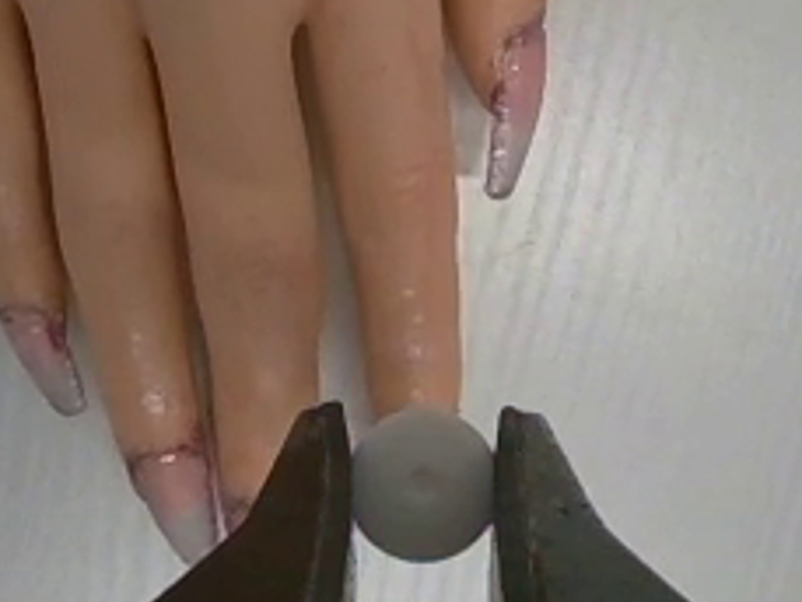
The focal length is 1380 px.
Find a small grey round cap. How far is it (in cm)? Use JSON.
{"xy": [425, 484], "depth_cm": 13.3}
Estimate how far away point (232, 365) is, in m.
0.185
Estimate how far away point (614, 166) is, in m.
0.214
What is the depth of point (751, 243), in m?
0.222
